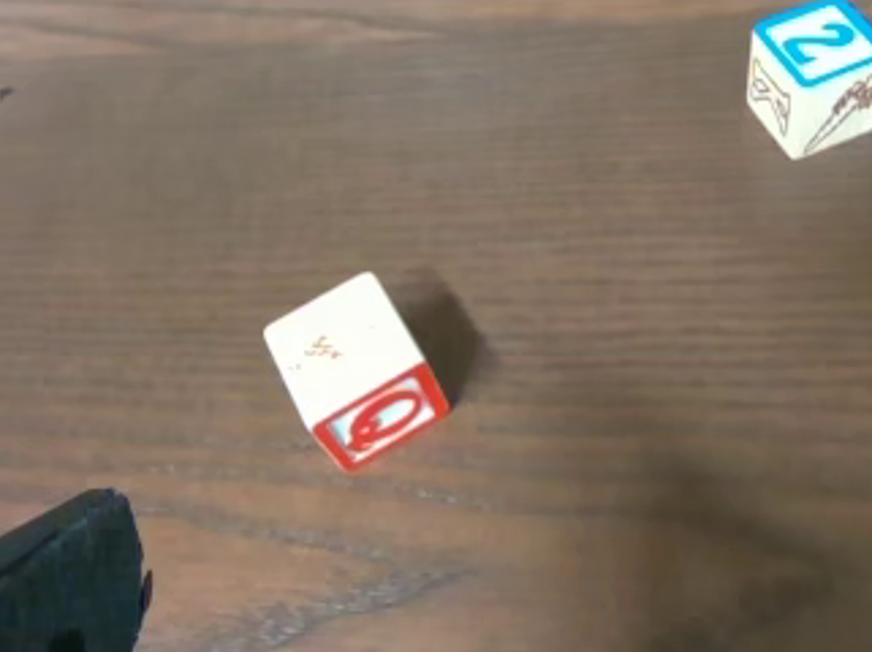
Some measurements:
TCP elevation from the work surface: 0.11m
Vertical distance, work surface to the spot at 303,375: 0.03m
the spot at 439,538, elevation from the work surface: 0.00m
